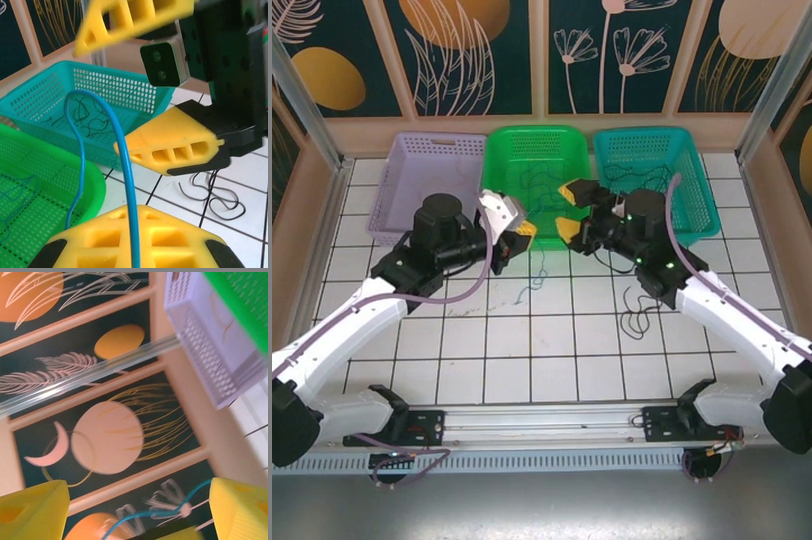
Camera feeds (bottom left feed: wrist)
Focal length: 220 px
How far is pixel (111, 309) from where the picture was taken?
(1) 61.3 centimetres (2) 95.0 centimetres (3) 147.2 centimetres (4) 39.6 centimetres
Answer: 1
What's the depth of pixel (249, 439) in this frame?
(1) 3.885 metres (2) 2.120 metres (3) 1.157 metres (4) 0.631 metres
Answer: 4
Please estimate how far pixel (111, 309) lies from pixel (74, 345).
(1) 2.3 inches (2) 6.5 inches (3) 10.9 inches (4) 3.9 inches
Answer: 2
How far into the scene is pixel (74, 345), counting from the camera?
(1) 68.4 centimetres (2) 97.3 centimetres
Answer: 1
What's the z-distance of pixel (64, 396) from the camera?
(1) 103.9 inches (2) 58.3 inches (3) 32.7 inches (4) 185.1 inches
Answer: 3
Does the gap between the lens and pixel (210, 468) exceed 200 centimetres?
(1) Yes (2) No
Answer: 2
